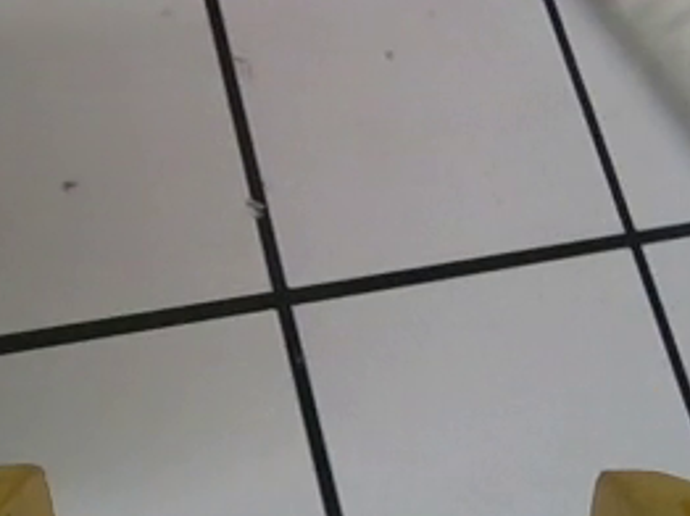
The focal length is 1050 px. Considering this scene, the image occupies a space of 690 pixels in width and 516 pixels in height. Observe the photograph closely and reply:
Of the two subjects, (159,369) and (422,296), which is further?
(422,296)

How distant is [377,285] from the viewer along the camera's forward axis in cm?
24.1

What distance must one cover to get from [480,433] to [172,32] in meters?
0.115

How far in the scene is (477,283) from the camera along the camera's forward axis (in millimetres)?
251

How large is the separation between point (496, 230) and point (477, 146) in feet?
0.073

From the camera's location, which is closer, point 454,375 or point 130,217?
point 130,217

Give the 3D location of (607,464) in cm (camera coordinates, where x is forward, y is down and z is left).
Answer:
(25.0, 4.7, -6.1)

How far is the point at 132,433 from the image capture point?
20.9 centimetres

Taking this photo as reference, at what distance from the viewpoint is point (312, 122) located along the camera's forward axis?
246 millimetres

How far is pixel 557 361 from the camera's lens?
0.831 ft

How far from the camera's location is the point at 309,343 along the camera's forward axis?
0.230 metres

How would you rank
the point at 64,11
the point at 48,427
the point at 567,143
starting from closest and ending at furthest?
the point at 48,427 → the point at 64,11 → the point at 567,143

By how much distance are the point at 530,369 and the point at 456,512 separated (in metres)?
0.039

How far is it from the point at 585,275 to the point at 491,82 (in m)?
0.055

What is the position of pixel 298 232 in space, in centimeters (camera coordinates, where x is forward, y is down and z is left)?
(23.6, -0.6, 1.0)

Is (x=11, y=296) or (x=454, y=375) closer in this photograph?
(x=11, y=296)

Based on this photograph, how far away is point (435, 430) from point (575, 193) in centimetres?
7.6

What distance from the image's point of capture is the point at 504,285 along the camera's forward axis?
254mm

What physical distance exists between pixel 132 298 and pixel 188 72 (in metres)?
0.056

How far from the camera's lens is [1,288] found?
0.207m

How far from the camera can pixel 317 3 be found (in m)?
0.257

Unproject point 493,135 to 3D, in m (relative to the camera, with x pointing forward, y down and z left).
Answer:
(0.266, -0.032, -0.038)

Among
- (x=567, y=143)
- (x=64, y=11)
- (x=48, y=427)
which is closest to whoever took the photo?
(x=48, y=427)
